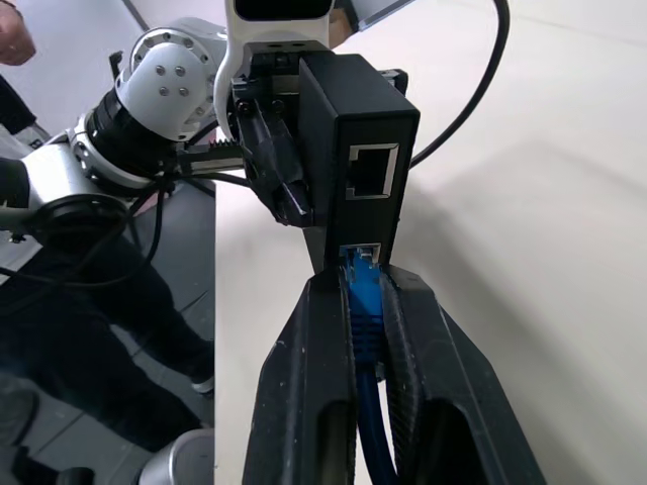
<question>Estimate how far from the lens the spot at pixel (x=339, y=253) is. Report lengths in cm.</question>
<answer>10.2 centimeters</answer>
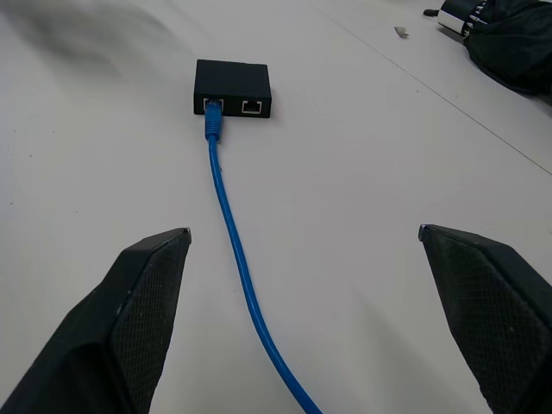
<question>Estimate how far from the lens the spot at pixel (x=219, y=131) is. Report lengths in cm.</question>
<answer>23.2 centimeters</answer>
